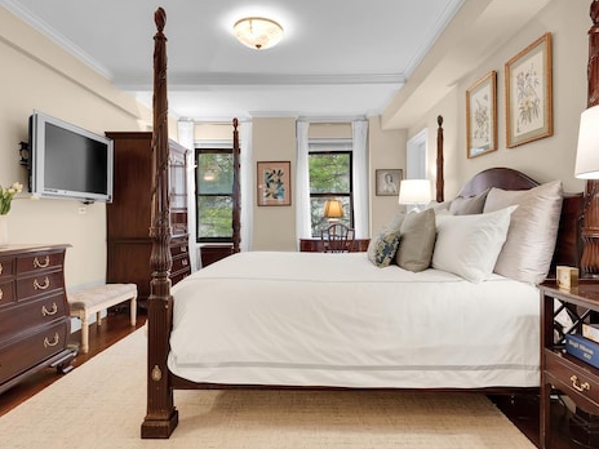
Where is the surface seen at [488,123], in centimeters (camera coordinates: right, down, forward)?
(151, -81, 302)

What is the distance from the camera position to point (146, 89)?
14.1 ft

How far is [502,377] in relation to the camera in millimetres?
1740

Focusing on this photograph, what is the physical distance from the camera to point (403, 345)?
1751mm

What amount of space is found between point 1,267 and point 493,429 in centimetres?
270

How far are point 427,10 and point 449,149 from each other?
4.68 ft

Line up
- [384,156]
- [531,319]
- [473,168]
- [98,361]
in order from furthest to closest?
[384,156] > [473,168] > [98,361] > [531,319]

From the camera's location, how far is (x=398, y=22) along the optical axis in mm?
3085

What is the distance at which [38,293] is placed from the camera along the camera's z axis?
7.85 feet

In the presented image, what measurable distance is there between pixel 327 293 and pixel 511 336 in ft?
2.80

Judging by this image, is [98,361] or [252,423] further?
[98,361]

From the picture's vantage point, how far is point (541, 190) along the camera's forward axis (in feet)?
6.58

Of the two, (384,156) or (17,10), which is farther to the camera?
(384,156)

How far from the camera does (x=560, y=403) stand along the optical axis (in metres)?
2.09

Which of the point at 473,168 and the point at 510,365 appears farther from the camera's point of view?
the point at 473,168

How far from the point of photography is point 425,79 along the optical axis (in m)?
3.57

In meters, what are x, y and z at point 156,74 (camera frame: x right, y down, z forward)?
(-0.68, -0.72, 1.81)

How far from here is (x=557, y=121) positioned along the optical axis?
222 cm

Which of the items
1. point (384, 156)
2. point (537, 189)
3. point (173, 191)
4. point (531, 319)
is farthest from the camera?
point (384, 156)

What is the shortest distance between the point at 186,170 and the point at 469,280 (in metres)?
4.42

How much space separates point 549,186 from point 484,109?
1339 mm

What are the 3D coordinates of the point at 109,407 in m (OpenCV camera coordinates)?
(-1.03, 0.98, 2.07)

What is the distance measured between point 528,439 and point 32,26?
428 centimetres
